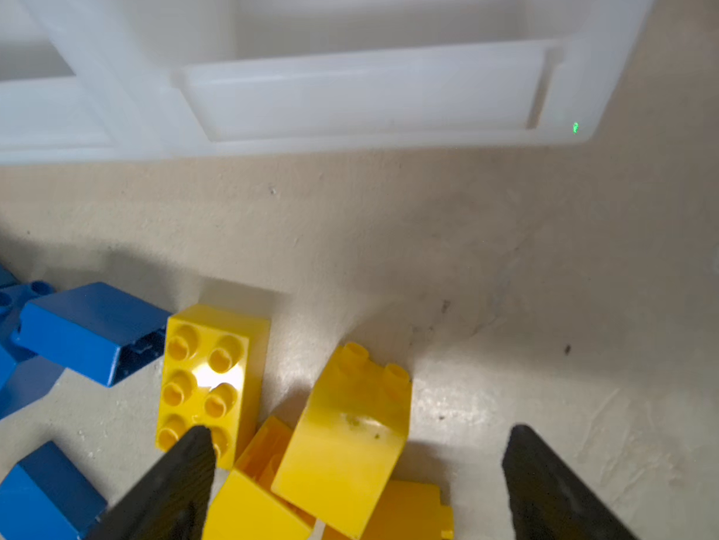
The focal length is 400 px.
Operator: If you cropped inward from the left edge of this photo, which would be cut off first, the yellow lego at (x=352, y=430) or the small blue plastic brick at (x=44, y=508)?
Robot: the small blue plastic brick
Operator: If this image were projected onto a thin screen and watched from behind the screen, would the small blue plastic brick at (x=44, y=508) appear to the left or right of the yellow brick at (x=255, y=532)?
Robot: right
